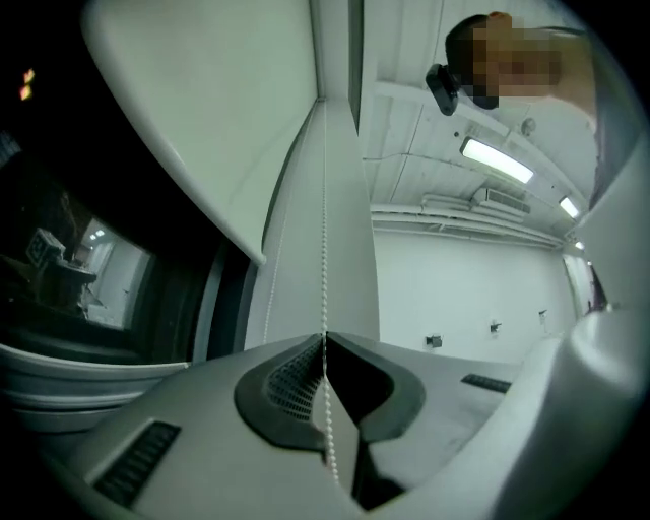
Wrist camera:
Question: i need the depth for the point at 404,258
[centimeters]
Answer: 216.1cm

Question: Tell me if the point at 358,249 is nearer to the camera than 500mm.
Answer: yes

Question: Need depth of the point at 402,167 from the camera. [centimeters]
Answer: 169.7cm

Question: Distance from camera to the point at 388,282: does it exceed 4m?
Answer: no

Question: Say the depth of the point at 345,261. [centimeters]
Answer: 28.6cm

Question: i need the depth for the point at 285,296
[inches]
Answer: 10.6in

